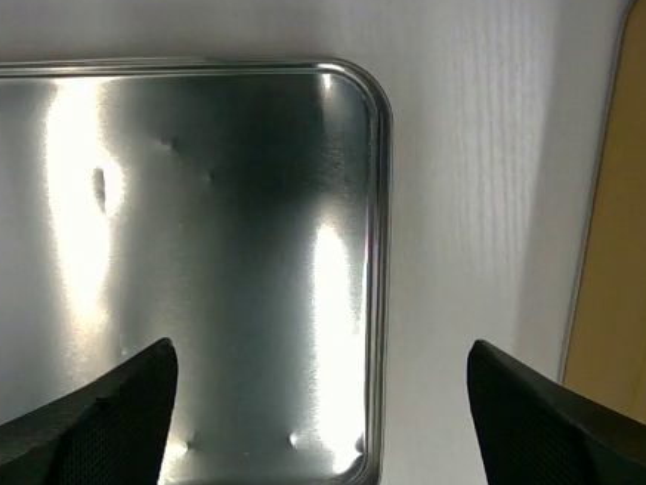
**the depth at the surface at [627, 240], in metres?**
0.194 metres

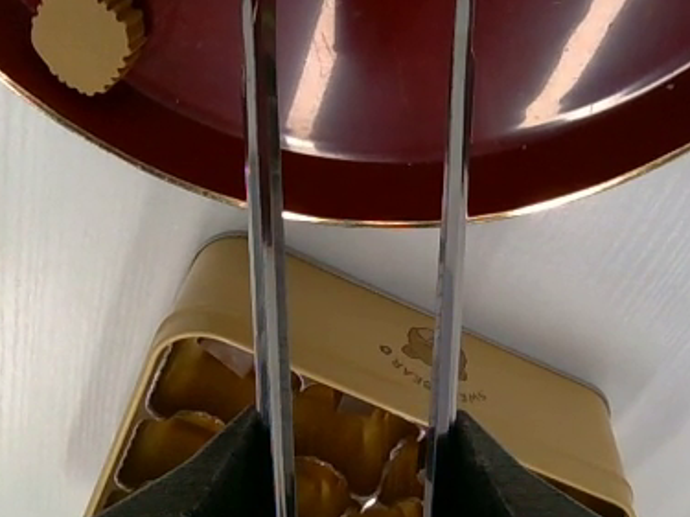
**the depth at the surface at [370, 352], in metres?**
0.239 metres

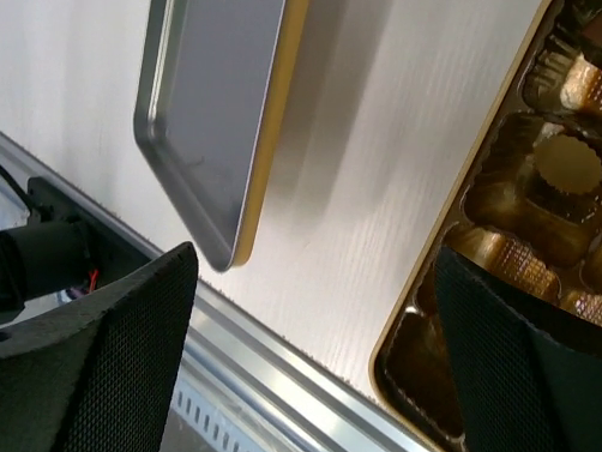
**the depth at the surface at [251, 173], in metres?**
0.199 metres

